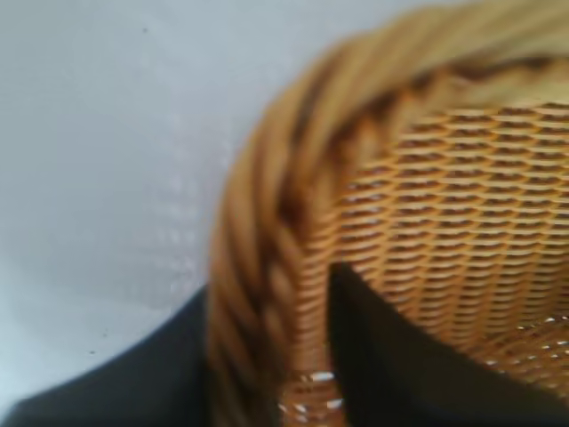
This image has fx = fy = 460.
Which lies at a shorter distance from the camera: the spot at [420, 351] or the spot at [11, 139]? Return JSON.
Answer:
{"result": "spot at [420, 351]"}
Which is at a greater distance from the camera, the spot at [12, 331] or the spot at [184, 382]? Return JSON.
Answer:
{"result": "spot at [12, 331]"}
How far is the spot at [40, 93] located from the spot at [12, 331]? Measure in centimeters. Return JSON.
Answer:
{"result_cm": 8.5}
How far is it from the spot at [184, 382] over to the spot at [27, 140]? Measure in centimeters. Return JSON.
Answer:
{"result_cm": 10.8}
